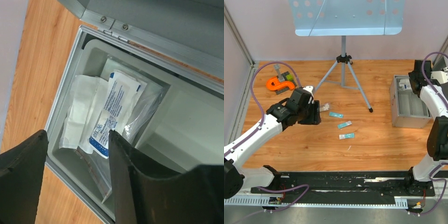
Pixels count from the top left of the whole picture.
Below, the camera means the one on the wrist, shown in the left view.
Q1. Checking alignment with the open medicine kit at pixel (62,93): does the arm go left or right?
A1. My answer: left.

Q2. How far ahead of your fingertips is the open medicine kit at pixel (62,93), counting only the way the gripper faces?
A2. About 64 millimeters along the axis.

